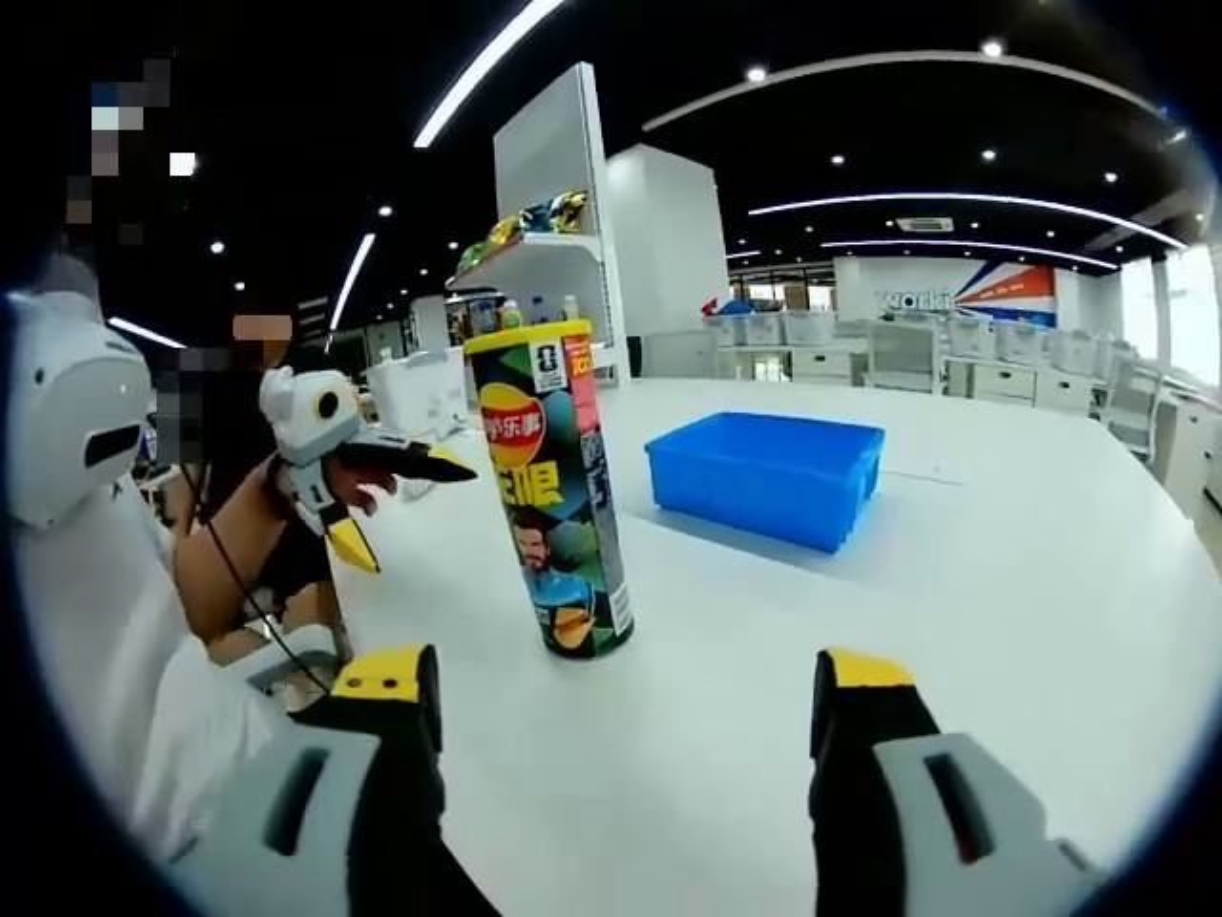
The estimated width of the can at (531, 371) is 60 mm.
